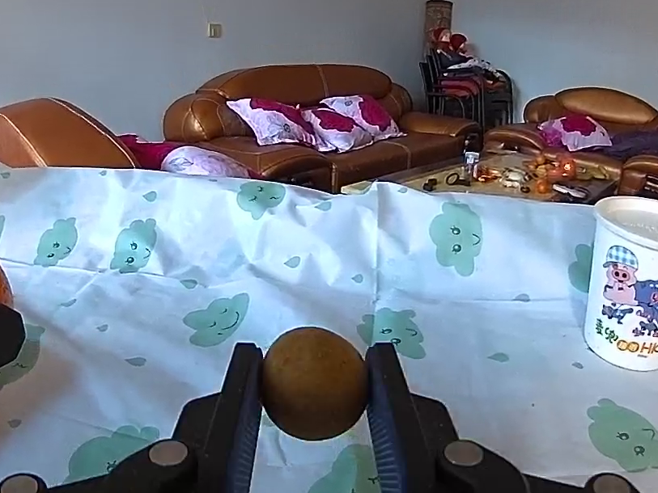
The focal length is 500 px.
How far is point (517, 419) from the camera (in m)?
0.240
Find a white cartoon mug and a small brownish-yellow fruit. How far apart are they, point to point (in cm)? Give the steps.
White cartoon mug: pixel (656, 251), depth ≈ 24.0 cm
Small brownish-yellow fruit: pixel (314, 375), depth ≈ 10.5 cm
Difference across the image ≈ 20.3 cm
Depth difference = 24.0 - 10.5 = 13.5 cm
Distance = √(difference across the image² + depth difference²) = √(20.3² + 13.5²) = 24.4 cm
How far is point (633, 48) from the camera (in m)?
3.243
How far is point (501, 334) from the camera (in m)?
0.323
